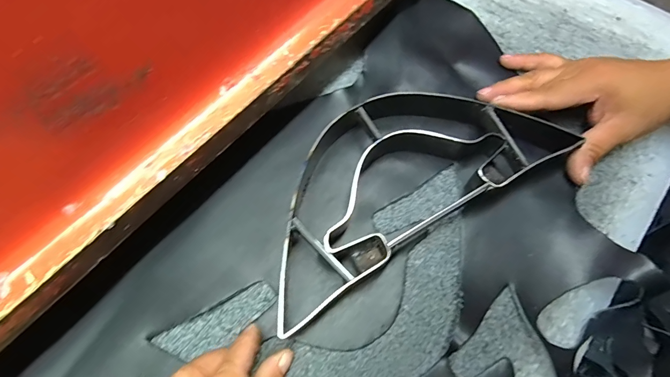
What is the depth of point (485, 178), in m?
0.275
